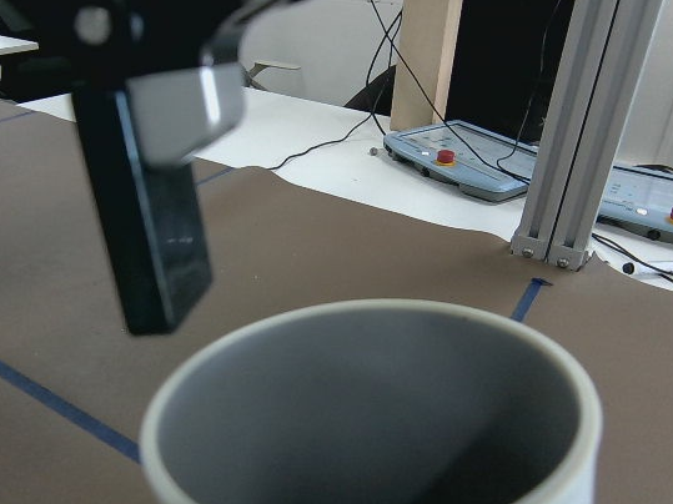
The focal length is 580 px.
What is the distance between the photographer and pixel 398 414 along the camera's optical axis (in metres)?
0.145

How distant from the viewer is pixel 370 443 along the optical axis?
14.7cm

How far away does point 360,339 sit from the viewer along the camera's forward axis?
0.142 m

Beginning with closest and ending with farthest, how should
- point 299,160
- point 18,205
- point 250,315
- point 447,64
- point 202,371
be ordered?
1. point 202,371
2. point 250,315
3. point 18,205
4. point 299,160
5. point 447,64

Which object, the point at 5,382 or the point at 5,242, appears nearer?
the point at 5,382

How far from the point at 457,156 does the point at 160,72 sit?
3.047 feet

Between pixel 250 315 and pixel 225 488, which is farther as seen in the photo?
pixel 250 315

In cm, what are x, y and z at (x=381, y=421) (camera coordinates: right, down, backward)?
(1.1, 4.3, -14.6)

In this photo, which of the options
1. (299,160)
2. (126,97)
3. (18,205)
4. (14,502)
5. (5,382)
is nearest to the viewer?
(126,97)

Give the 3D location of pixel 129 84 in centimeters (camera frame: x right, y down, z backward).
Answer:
(-5.5, -4.5, -15.2)

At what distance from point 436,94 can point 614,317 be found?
2.608 feet

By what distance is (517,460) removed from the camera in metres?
0.132

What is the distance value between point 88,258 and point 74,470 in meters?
0.251

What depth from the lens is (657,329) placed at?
489mm

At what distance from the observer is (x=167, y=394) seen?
11.9 cm

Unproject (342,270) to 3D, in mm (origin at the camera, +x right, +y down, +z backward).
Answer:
(6, 17, -541)

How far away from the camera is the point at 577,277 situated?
550mm

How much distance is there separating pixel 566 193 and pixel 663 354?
0.508 ft

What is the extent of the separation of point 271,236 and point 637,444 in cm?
36.5

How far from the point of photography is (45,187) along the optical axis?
0.664 metres

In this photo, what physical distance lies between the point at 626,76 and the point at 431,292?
0.232 metres

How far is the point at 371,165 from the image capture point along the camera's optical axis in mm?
1072

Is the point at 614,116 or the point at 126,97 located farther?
the point at 614,116
